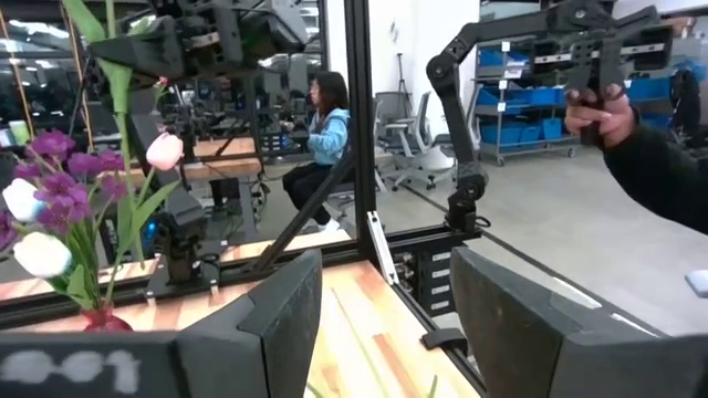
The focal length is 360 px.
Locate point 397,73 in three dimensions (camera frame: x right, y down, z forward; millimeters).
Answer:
(542, -1685, 4680)

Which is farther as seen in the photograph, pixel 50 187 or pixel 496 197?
pixel 496 197

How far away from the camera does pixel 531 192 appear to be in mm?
3898

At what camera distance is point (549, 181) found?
4225 mm

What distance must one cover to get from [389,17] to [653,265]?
150.51 inches

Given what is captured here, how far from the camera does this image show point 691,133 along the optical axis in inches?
190.59

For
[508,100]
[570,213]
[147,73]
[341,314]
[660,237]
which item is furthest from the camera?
[508,100]

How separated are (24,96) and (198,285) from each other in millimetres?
4243

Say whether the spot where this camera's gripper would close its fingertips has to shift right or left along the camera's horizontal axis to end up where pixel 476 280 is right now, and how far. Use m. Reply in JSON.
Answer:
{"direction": "right", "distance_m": 0.019}

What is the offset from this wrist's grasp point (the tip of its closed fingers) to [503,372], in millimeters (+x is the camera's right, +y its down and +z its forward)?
(21, 17, -34)

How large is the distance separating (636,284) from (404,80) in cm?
345.1

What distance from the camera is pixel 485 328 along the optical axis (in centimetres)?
8.3

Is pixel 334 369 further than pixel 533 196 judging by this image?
No

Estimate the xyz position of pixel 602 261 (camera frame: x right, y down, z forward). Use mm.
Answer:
(1691, 407, 2438)

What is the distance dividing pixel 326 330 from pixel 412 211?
112.92 inches

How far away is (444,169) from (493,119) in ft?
4.223

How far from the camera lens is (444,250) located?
807mm

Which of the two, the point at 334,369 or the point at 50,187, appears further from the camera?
the point at 334,369

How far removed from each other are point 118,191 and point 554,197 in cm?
404.4

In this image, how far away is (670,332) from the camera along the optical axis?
1.751 m

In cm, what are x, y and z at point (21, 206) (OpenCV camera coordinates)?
(-32.9, 0.4, 34.9)

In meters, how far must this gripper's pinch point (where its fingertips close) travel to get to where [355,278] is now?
0.599

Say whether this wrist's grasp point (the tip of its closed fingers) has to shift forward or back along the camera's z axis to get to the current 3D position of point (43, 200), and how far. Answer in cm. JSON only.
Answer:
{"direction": "forward", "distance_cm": 20.8}

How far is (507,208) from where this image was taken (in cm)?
349.2

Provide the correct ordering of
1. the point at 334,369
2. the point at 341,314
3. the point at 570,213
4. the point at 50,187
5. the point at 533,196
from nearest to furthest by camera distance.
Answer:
the point at 50,187
the point at 334,369
the point at 341,314
the point at 570,213
the point at 533,196

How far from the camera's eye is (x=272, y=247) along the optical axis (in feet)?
2.301

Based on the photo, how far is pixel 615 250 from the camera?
8.477ft
